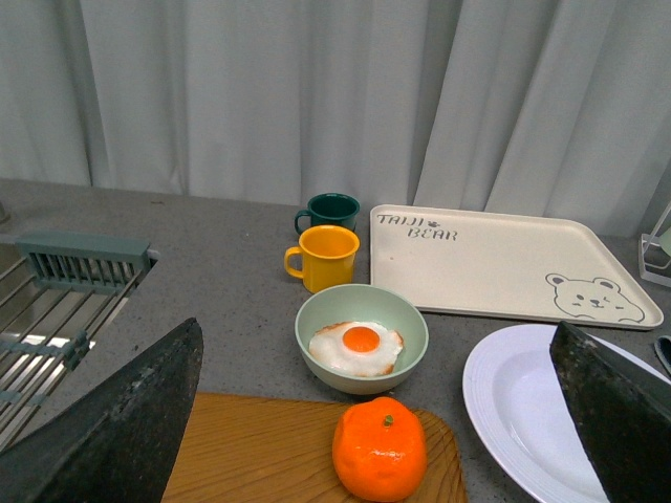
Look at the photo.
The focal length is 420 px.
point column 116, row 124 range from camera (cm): 70.1
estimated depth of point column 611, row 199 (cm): 69.3
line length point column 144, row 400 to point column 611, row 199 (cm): 80.3
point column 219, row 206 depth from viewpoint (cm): 74.7
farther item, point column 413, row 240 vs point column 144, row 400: point column 413, row 240
